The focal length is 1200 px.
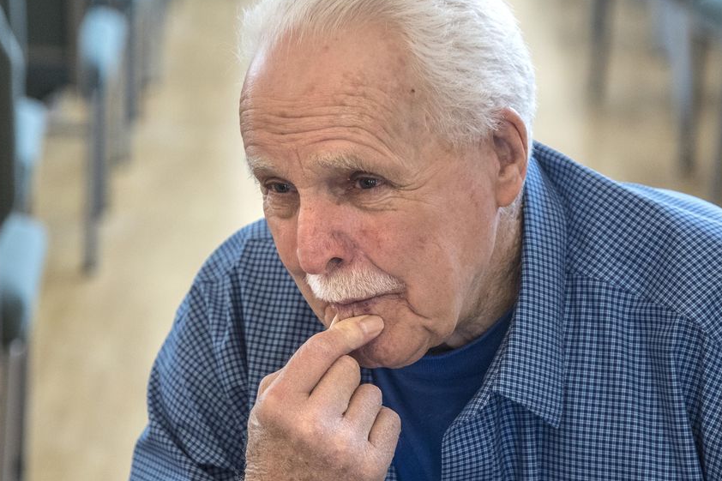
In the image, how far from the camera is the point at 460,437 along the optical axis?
1.18m

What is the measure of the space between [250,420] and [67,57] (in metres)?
2.13

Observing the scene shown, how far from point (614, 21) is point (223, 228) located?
9.32ft

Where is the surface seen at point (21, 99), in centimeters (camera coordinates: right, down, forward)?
(-82, -34, 290)

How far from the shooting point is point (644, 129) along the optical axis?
449 cm

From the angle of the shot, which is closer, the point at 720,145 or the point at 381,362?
the point at 381,362

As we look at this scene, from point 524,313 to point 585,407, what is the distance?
4.4 inches

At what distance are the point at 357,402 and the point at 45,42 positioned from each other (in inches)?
86.6

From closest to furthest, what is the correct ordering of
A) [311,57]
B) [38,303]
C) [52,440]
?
1. [311,57]
2. [52,440]
3. [38,303]

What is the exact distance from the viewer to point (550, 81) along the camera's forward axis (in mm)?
4932

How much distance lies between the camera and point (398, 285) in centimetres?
113

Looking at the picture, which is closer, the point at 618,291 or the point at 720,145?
the point at 618,291

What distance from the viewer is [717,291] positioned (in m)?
1.17

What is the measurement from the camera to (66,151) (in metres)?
4.17

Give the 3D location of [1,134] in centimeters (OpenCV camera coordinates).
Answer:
(-60, -18, 199)

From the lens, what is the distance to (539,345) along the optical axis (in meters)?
1.19

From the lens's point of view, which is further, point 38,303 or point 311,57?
point 38,303

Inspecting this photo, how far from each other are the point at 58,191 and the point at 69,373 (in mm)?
1091

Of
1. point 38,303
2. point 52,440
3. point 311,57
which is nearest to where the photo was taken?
point 311,57

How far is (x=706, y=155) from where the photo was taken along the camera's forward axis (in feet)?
13.8

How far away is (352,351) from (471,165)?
0.69ft

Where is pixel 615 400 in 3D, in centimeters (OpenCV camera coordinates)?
(25, 16, 119)

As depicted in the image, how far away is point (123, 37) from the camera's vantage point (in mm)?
3743
